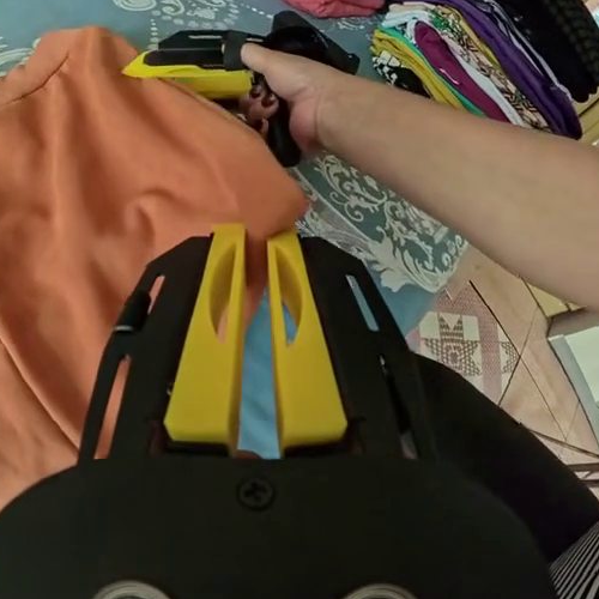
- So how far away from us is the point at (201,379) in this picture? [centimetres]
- I'd say 7.3 centimetres.
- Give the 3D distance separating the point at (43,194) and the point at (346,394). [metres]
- I get 0.344 metres.
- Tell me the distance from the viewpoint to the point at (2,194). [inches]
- It's roughly 9.5 inches from the lens.
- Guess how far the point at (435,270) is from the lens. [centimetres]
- About 48.7 centimetres from the camera.
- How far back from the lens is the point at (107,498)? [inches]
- It's roughly 1.9 inches from the lens.
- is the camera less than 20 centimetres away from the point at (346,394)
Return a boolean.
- true
